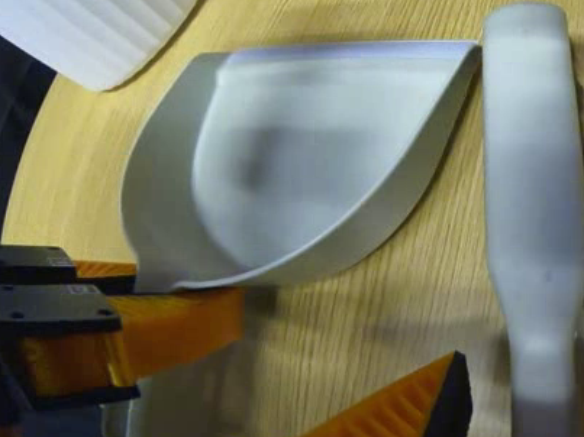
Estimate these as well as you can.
Tell me the distance between the camera and the spot at (245, 88).
roughly 26.7 centimeters

Give the depth of the spot at (438, 39) relative to the camera.
roughly 19.7 centimeters

How far does the spot at (380, 358) lie from the point of view of this shot?
roughly 19.1 centimeters

Estimate depth: the spot at (489, 329).
roughly 16.4 centimeters

